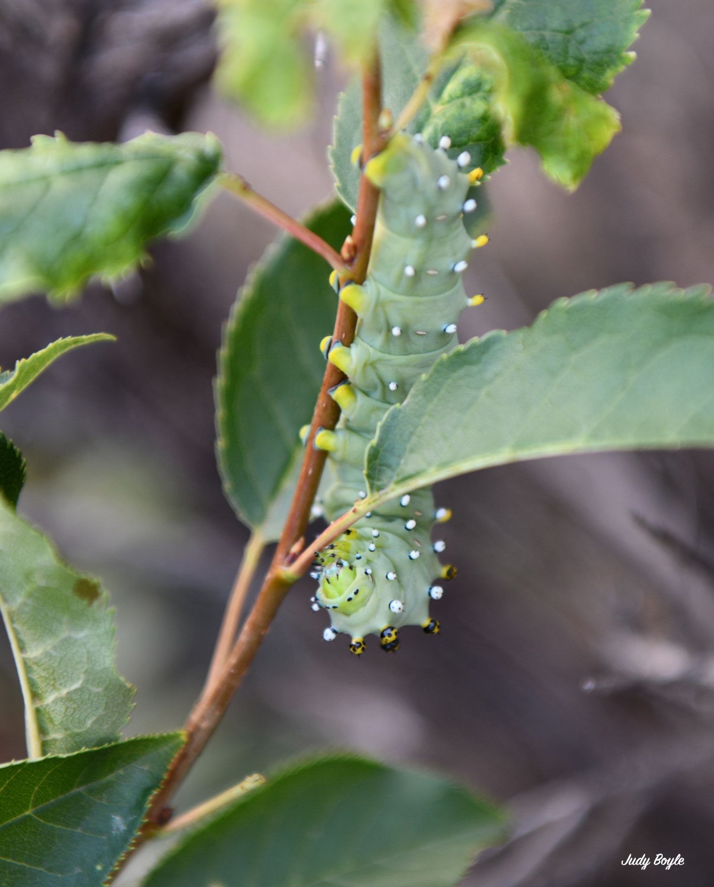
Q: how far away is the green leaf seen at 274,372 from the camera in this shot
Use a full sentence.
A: From the lens, the green leaf seen at 274,372 is about 7.3in away.
